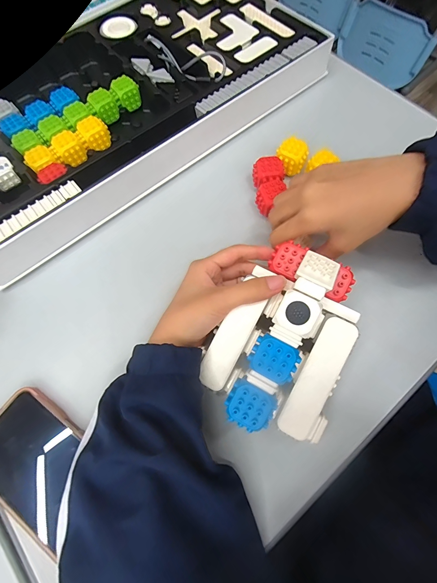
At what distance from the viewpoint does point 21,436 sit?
0.285 metres

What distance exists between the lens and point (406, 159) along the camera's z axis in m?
0.244

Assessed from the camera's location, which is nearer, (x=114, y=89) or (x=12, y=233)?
(x=12, y=233)

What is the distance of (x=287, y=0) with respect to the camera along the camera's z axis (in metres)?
1.391

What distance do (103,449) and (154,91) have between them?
417mm

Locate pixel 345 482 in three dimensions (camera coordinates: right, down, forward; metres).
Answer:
(0.115, 0.172, 0.265)

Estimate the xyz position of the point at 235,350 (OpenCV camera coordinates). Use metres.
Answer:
(0.016, 0.054, 0.268)

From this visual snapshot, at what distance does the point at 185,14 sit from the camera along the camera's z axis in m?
0.454

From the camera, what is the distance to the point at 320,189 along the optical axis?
0.258 metres

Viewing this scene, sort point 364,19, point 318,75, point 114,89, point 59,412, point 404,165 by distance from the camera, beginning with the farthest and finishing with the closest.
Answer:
point 364,19 → point 318,75 → point 114,89 → point 59,412 → point 404,165

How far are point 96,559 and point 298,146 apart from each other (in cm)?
43.4

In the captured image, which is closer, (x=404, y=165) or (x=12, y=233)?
(x=404, y=165)

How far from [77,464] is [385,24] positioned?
1.711 m

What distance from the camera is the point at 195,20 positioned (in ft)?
1.490

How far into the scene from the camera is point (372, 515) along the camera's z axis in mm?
237

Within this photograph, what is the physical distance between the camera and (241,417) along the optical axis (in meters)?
0.222

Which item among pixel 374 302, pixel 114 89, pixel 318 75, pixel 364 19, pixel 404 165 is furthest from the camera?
pixel 364 19

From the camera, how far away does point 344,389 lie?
29.9cm

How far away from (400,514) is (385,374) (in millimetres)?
118

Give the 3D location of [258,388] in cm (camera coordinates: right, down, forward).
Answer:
(3.1, 7.5, 22.6)

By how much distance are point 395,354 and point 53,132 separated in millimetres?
483

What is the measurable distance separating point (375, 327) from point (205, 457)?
0.219 metres
